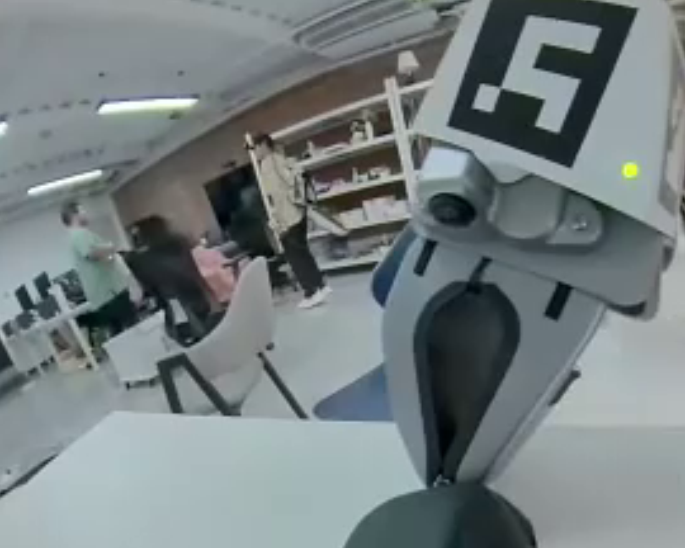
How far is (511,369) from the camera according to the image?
4.98 inches

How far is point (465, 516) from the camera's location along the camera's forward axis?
0.270ft

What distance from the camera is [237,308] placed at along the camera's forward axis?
1.190 metres

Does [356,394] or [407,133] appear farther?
[407,133]

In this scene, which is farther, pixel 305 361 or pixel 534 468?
pixel 305 361

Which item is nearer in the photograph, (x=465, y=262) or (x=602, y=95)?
(x=602, y=95)

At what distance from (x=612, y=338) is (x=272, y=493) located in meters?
2.289

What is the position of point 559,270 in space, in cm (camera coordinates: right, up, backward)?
(7.4, 0.5, -12.2)

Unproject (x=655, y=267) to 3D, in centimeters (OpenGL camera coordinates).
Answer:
(9.8, 0.8, -10.0)

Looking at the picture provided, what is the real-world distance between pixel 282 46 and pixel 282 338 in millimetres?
3195

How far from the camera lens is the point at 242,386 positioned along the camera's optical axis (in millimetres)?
1276

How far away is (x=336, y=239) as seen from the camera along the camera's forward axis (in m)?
5.034

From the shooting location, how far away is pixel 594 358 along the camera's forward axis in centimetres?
172.4

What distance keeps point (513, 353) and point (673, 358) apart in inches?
84.56

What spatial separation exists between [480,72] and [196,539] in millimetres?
269

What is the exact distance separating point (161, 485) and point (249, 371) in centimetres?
108.5

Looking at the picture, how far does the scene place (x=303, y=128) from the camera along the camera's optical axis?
464.2 centimetres

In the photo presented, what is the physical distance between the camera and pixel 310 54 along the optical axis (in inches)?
179.65

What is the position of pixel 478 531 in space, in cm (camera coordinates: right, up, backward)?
(3.2, -6.4, -7.7)

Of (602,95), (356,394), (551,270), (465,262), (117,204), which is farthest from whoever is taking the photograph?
(117,204)

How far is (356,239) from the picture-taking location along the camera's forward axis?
4902 millimetres

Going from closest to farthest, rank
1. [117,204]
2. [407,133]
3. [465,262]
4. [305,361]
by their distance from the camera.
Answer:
[465,262] → [305,361] → [407,133] → [117,204]

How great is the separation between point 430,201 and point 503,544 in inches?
4.50
